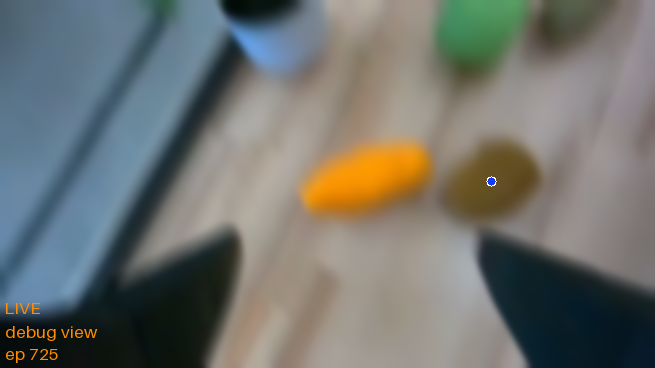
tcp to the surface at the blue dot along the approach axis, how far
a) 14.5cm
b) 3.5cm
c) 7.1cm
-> a) 14.5cm
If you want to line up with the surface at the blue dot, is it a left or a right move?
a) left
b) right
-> b) right
